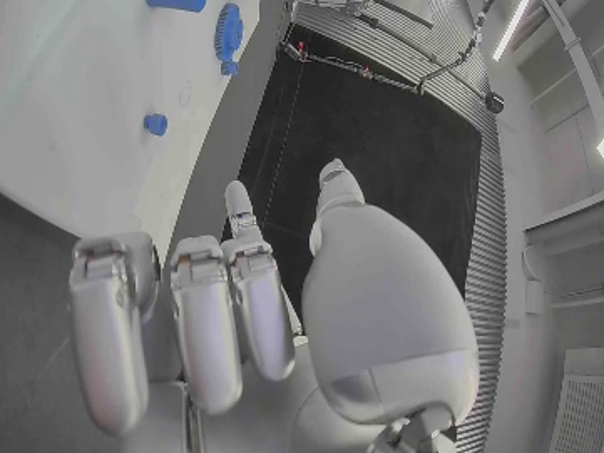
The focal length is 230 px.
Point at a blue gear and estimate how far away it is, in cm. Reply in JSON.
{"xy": [228, 35], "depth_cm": 24.0}
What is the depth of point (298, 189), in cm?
111.5
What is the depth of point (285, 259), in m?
1.082
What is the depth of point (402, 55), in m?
1.182
